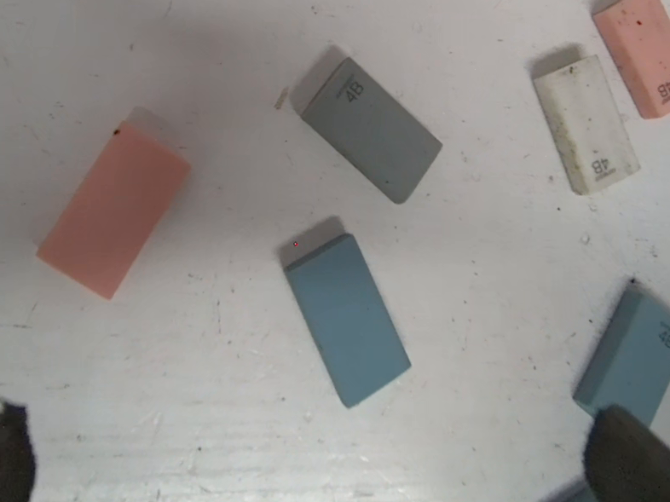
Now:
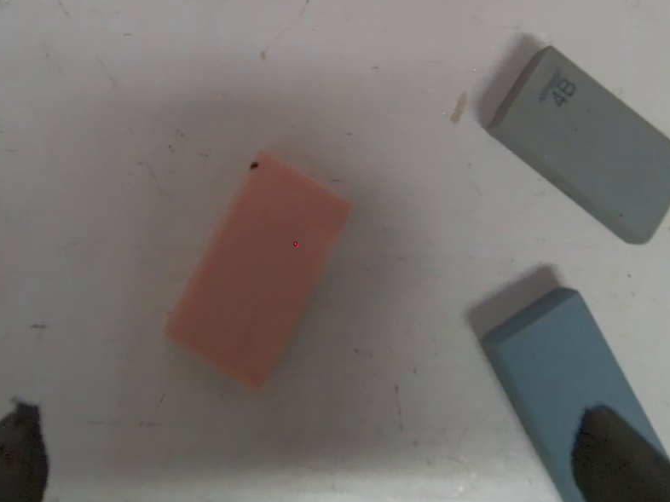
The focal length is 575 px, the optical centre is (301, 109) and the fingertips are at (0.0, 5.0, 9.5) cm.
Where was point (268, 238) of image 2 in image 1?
[123, 188]
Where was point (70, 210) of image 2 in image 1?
out of view
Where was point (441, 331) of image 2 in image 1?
[256, 263]
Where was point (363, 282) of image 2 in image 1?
[198, 225]
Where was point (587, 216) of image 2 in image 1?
[368, 182]
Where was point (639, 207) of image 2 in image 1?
[401, 177]
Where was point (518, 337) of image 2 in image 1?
[304, 266]
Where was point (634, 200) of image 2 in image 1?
[398, 172]
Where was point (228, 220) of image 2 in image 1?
[92, 173]
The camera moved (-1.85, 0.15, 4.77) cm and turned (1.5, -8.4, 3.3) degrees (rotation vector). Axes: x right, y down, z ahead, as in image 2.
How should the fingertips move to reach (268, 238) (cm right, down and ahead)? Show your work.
In image 1: (123, 188)
Lens distortion: small
Without the rotation = (123, 188) rotated by (-1.5, 8.4, -3.3) degrees = (216, 208)
Parallax in x = 216 - 268 = -52 px
Pixels from centre = 216 - 301 = -85 px
Depth = (focal length * move right - pixels from centre * move ahead) / parallax = (575 * (-1.85) - (-85) * 4.77) / (-52) = (-1063.75 - (-405.45)) / (-52) = -658.3 / (-52) = 12.7 cm
Right of the camera: about -0.7 cm
Down from the camera: about 2.6 cm
Offset = (right, down, depth) - fingertips = (-0.7, 2.6, 12.7) - (0.0, 5.0, 9.5) = (-0.7, -2.4, 3.2) cm
If I closed now, would that point be between the fingertips? no
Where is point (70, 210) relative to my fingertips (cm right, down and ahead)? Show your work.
In image 1: out of view, so can't triangulate
Depth: about 13.7 cm
Right of the camera: about -5.5 cm
Down from the camera: about 2.2 cm
Offset = (right, down, depth) - fingertips = (-5.5, 2.2, 13.7) - (0.0, 5.0, 9.5) = (-5.5, -2.8, 4.2) cm
If I closed now, would that point be between the fingertips? no
